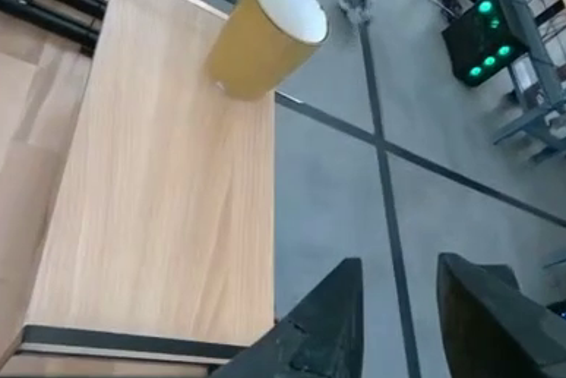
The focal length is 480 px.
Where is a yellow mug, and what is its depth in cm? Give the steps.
Position in the image: (262, 30)
Endpoints: (232, 9), (298, 68)
Size in pixels = √((298 - 232)² + (68 - 9)²) = 89 px
Actual size ≈ 8.5 cm
Distance = focal length × actual size / size in pixels = 480 × 8.5 / 89 = 45.8 cm
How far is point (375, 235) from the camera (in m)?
2.115
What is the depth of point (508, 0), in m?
3.268
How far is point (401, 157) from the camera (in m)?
2.509
